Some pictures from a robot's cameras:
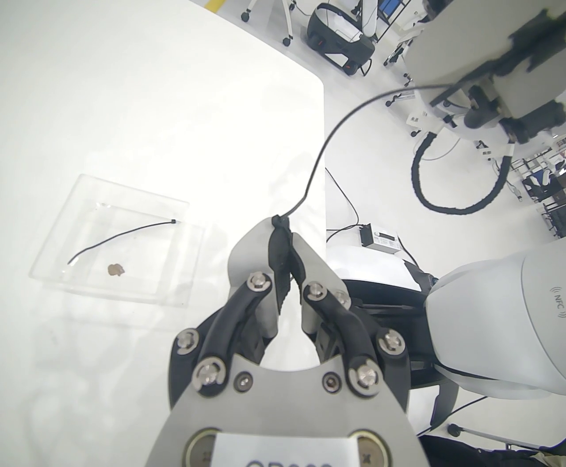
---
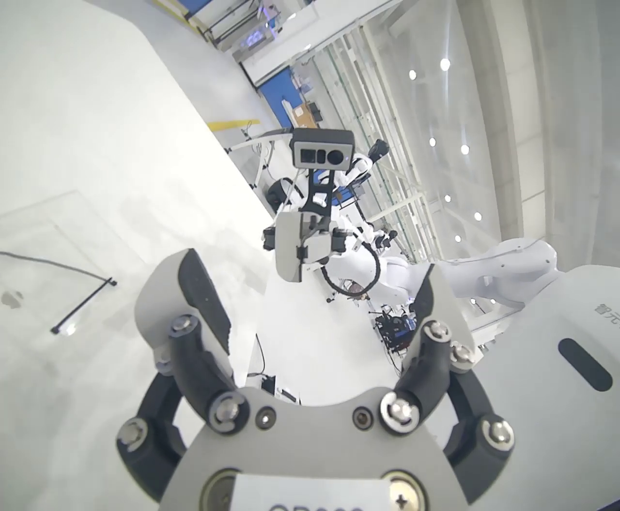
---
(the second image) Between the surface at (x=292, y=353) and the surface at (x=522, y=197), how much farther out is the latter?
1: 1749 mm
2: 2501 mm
2: 2501 mm
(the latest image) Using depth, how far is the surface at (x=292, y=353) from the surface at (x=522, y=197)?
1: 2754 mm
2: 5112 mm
2: 5112 mm
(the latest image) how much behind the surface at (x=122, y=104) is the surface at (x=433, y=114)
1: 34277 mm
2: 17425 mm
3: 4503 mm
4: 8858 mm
3: 4503 mm
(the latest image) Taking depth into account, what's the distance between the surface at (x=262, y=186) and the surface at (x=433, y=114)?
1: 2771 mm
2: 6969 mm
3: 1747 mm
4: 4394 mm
4: 4394 mm
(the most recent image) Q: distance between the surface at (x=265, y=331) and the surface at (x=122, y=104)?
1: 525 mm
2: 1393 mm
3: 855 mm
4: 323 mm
2: 1393 mm
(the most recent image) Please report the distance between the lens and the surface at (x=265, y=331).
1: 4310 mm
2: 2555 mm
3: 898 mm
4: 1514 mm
4: 1514 mm
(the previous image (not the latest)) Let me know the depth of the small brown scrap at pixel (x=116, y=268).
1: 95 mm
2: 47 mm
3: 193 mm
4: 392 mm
3: 193 mm
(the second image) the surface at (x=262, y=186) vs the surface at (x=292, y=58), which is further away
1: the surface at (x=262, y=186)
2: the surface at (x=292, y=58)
2: the surface at (x=292, y=58)
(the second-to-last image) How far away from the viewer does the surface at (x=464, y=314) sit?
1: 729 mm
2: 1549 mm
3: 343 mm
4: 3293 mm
3: 343 mm
